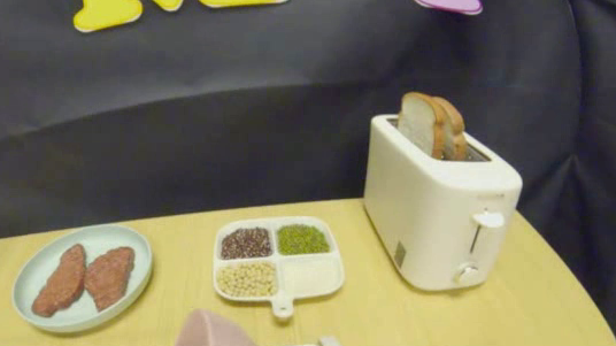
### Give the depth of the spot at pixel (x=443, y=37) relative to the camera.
~0.630 meters.

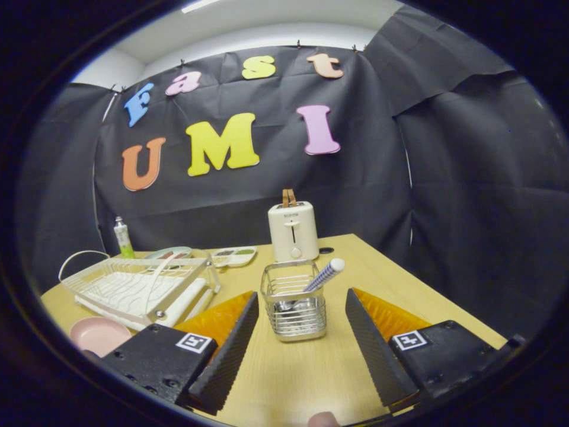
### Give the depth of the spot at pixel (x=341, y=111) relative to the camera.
~0.776 meters.

